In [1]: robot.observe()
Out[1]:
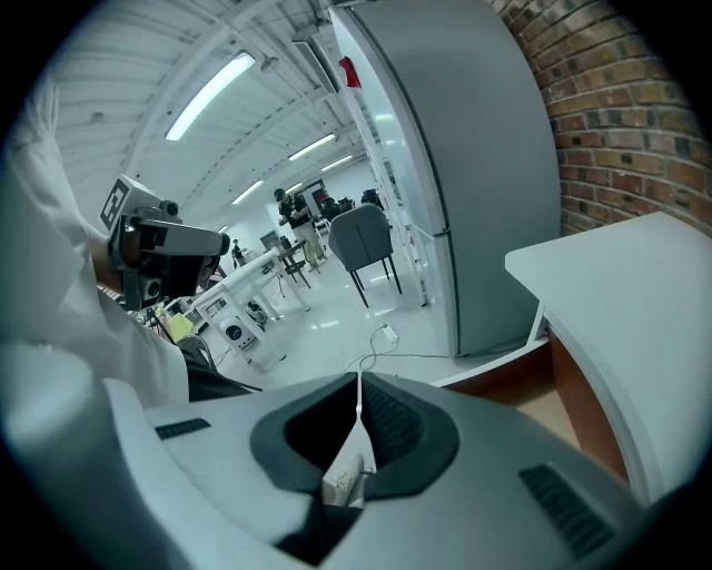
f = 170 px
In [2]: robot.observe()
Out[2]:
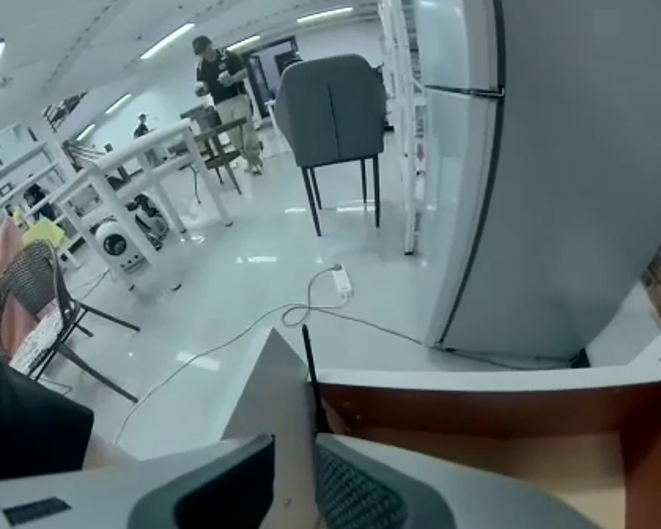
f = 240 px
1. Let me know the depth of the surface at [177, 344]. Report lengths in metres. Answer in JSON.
{"estimate_m": 0.9}
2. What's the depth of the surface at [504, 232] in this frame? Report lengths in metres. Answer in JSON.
{"estimate_m": 0.4}
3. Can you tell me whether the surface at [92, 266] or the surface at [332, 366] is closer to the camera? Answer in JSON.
{"estimate": "surface at [332, 366]"}
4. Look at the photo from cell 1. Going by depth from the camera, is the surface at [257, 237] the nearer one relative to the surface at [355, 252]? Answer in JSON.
{"estimate": false}
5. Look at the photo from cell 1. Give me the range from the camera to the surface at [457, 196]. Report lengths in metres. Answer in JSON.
{"estimate_m": 0.4}
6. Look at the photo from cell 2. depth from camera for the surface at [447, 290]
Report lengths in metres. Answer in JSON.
{"estimate_m": 0.5}
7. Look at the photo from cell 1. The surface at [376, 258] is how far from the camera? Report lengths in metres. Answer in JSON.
{"estimate_m": 1.3}
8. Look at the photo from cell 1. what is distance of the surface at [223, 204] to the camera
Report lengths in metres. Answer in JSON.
{"estimate_m": 3.5}
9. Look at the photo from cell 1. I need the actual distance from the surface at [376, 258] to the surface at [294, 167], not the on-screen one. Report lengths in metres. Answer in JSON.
{"estimate_m": 4.0}
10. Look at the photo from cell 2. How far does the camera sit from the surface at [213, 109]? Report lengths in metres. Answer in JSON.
{"estimate_m": 2.0}
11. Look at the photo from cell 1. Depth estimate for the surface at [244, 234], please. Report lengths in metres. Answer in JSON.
{"estimate_m": 4.2}
